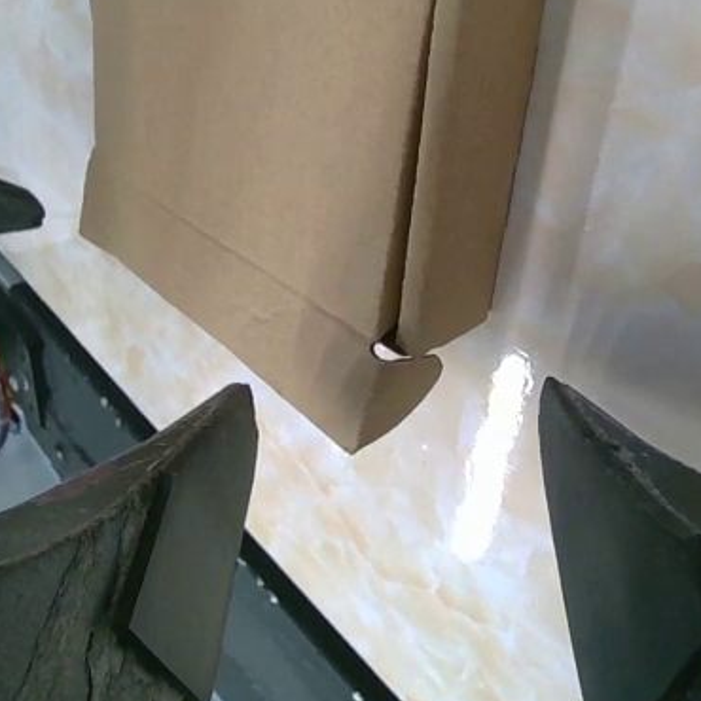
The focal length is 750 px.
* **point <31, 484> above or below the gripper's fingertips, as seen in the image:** below
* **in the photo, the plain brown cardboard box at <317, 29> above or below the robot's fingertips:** above
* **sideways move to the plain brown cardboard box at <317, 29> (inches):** 0.6 left
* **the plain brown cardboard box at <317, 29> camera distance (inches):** 5.5
